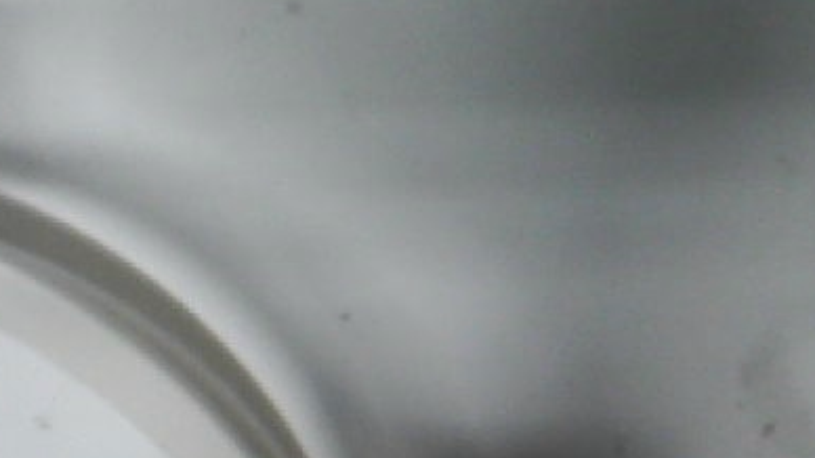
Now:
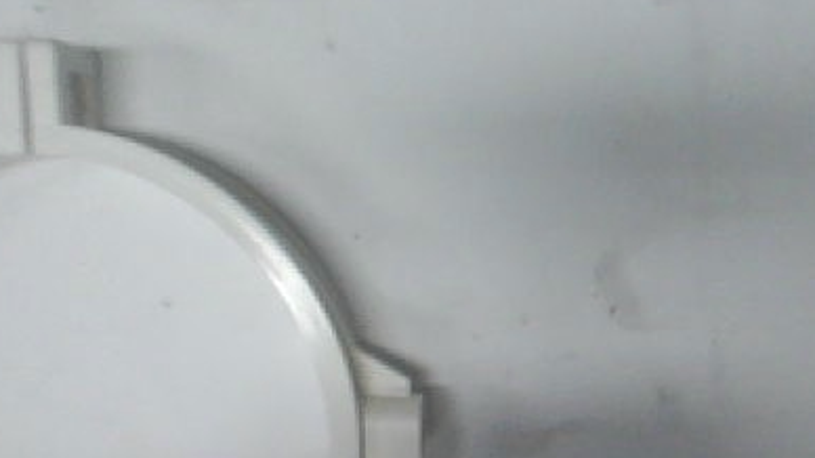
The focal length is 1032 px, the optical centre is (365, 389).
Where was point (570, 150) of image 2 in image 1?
[701, 172]
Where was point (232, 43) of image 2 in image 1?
[123, 1]
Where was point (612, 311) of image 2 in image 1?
[766, 433]
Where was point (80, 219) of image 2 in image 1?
out of view
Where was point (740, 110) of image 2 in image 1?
out of view
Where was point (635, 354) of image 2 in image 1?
out of view
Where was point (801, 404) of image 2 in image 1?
out of view
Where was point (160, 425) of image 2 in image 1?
out of view
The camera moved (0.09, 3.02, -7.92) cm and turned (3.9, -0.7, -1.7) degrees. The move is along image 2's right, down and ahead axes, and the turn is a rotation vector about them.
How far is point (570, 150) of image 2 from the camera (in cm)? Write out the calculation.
Same point in image 1: (701, 172)
Lens distortion: small
Without the rotation = (701, 172) rotated by (-3.9, 0.7, 1.7) degrees = (716, 254)
Disparity in x = 716 − 570 = 146 px
Pixels from centre = 716 − 365 = 351 px
Depth = (focal length × move right − pixels from centre × move ahead) / disparity = (1032 × 0.09 − 351 × (-7.92)) / 146 = (92.88 − (-2779.92)) / 146 = 2872.8 / 146 = 19.7 cm
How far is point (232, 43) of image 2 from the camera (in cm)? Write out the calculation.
Same point in image 1: (123, 1)
Lens distortion: small
Without the rotation = (123, 1) rotated by (-3.9, 0.7, 1.7) degrees = (152, 74)
Disparity in x = 152 − 232 = -80 px
Pixels from centre = 152 − 365 = -213 px
Depth = (focal length × move right − pixels from centre × move ahead) / disparity = (1032 × 0.09 − (-213) × (-7.92)) / (-80) = (92.88 − 1686.96) / (-80) = -1594.08 / (-80) = 19.9 cm
